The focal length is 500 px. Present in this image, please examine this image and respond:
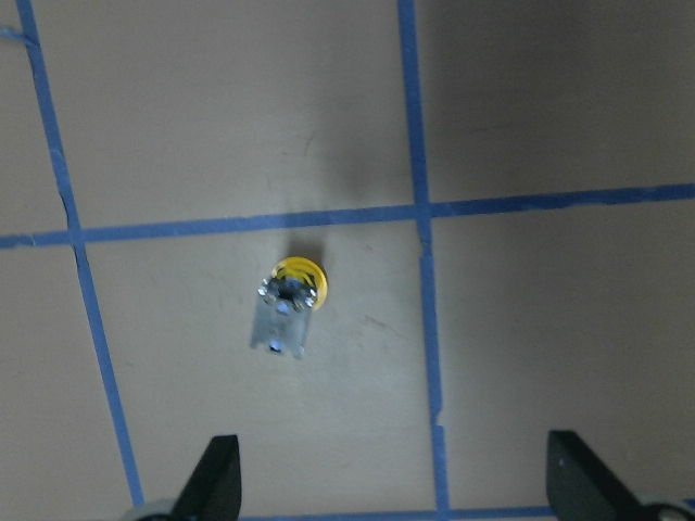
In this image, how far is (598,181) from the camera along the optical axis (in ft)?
1.06

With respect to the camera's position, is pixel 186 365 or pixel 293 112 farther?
pixel 186 365

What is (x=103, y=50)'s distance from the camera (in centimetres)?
31.8

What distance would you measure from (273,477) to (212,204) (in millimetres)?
216

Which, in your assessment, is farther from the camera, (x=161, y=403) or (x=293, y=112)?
(x=161, y=403)

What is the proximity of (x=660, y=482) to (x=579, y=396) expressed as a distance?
0.10m

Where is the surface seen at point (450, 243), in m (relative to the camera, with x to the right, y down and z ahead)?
(0.067, -0.013, 0.339)

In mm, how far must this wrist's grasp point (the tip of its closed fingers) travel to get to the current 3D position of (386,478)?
254

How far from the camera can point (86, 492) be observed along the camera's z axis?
40.6cm

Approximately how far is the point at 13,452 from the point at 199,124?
304 millimetres

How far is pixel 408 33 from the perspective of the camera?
12.09 inches

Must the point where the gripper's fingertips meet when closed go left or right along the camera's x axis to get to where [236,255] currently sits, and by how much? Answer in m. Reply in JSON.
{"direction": "left", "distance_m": 0.092}

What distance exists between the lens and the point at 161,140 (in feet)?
1.08

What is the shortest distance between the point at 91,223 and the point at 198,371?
0.424ft

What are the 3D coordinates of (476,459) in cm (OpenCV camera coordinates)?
(9.5, 14.9, 38.1)

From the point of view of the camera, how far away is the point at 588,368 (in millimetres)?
358

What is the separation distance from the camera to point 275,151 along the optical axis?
329 mm

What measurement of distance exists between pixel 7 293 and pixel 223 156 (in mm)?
192

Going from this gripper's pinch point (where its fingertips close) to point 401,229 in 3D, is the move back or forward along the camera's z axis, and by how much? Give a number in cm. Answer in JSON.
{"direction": "forward", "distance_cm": 17.8}

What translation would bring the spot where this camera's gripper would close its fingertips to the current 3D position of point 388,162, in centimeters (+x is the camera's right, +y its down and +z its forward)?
(1.2, -12.3, 16.7)

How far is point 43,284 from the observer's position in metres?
0.36

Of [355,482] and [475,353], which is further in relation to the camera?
[355,482]

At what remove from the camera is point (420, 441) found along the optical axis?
380 mm

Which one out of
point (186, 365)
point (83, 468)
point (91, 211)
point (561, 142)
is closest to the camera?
point (561, 142)

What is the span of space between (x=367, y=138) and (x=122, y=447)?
303 millimetres

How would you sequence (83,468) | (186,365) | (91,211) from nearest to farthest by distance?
(91,211) < (186,365) < (83,468)

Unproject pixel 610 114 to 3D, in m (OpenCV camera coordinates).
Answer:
(0.162, -0.092, 0.313)
